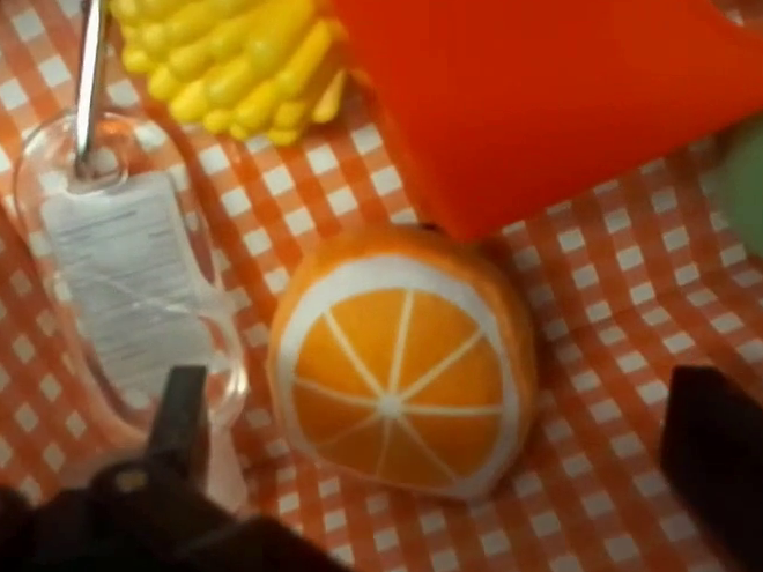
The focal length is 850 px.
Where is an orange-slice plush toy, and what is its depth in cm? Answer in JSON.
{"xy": [395, 370], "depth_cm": 16.9}
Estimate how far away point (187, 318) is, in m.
0.192
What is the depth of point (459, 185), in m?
0.146
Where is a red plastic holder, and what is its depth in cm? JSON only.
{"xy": [505, 46], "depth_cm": 13.6}
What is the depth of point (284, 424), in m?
0.188
